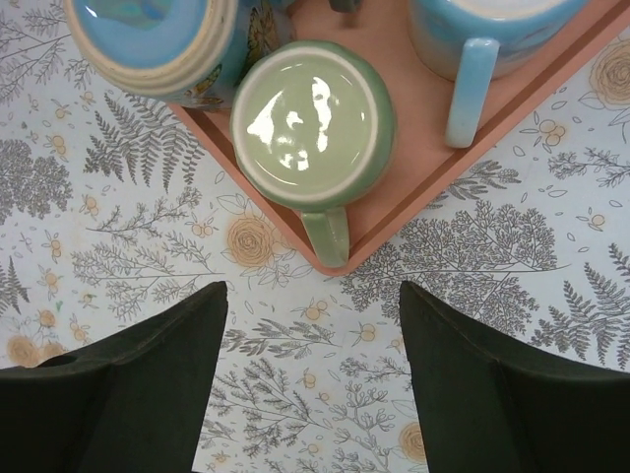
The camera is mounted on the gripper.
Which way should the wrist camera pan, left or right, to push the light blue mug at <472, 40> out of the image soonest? left
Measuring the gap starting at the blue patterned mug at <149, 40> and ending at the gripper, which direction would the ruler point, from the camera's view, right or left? right
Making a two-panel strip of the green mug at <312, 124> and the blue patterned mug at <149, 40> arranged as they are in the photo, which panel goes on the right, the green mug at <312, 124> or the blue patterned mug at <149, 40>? the green mug
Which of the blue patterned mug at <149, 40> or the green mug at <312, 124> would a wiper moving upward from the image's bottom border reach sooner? the green mug
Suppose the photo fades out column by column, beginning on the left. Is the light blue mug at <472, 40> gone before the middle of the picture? no
